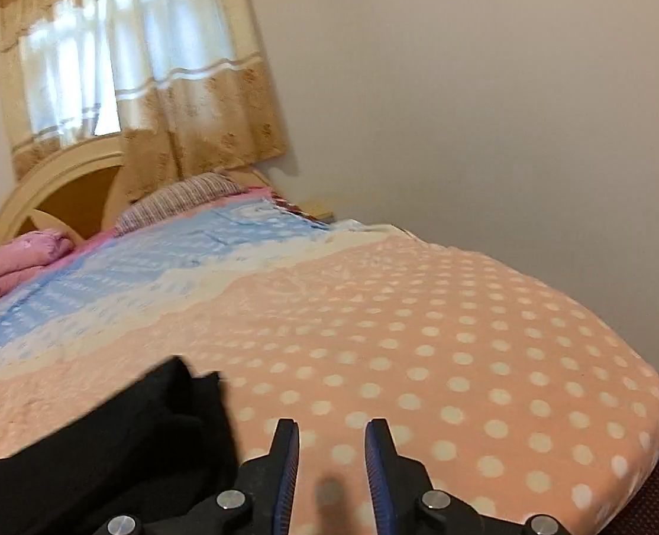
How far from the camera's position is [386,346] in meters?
0.197

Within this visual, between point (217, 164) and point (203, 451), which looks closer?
point (203, 451)

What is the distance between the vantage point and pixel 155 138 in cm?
162.5

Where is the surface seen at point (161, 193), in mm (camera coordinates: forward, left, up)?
(1552, 769, 370)

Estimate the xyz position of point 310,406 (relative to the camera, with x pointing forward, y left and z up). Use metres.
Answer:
(0.165, 0.009, -0.066)

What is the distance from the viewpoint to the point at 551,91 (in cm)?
77.6

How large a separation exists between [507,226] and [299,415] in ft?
3.949

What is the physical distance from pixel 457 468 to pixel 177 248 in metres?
0.834

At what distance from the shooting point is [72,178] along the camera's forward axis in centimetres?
154.2

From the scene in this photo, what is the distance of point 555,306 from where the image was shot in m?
0.204

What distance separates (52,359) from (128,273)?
0.346 metres

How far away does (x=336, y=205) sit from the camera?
211.2 cm

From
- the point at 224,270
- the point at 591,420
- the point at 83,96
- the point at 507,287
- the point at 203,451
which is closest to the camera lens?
the point at 591,420

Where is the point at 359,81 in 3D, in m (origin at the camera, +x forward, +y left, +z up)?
(1.689, -0.149, 0.963)

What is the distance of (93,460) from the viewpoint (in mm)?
135

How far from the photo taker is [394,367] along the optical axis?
0.583 feet

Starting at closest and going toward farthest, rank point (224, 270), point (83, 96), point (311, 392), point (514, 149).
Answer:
1. point (311, 392)
2. point (224, 270)
3. point (514, 149)
4. point (83, 96)

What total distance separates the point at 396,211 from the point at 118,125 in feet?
5.014

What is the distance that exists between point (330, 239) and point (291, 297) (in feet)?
0.662

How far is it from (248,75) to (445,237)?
4.276ft

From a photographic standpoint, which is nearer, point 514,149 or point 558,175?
point 558,175

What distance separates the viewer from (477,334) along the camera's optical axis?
0.190 meters

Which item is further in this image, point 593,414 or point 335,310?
point 335,310
